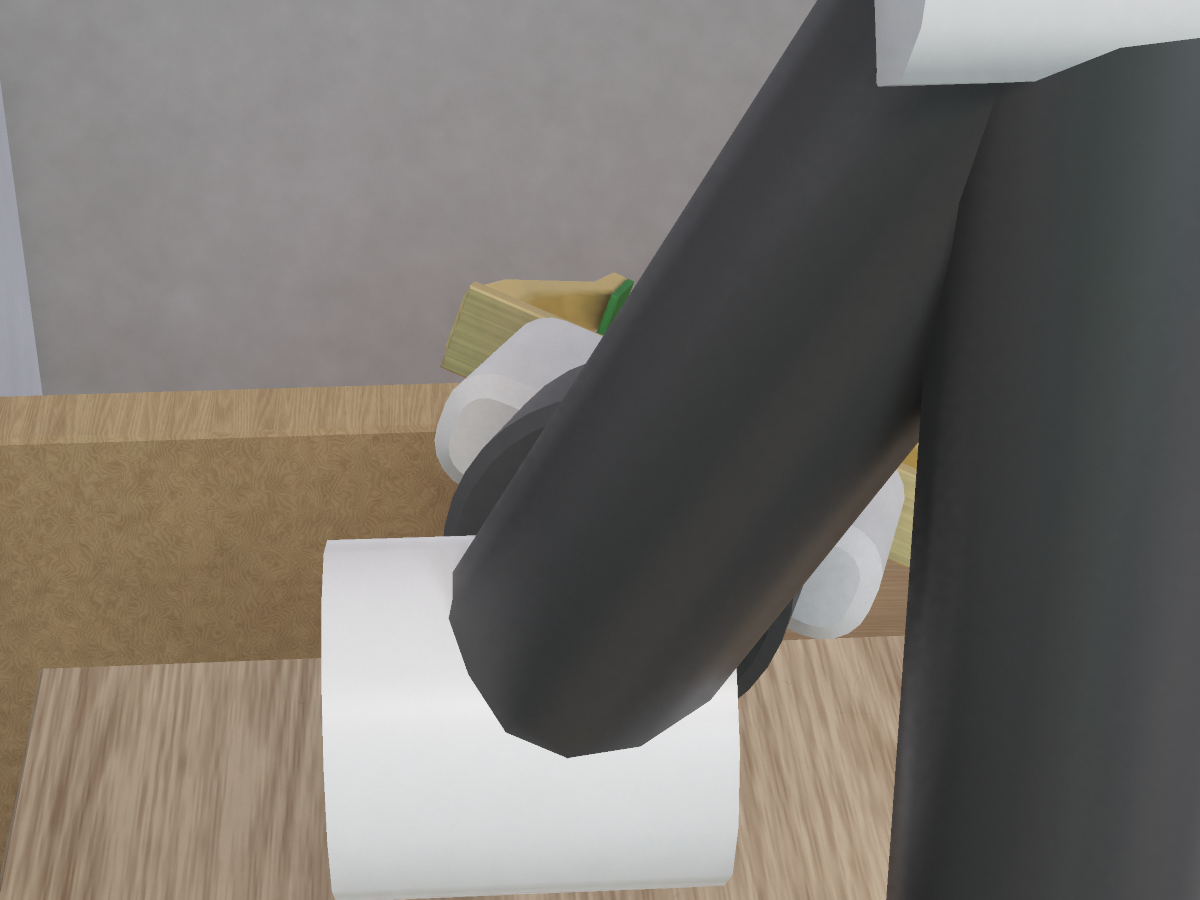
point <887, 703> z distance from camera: 103.7 centimetres.
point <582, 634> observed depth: 33.0 centimetres.
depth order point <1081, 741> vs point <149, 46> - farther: Point <149, 46>.
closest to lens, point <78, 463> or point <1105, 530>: Point <1105, 530>.
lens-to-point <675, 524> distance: 31.2 centimetres.
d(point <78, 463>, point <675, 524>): 143.5 centimetres.
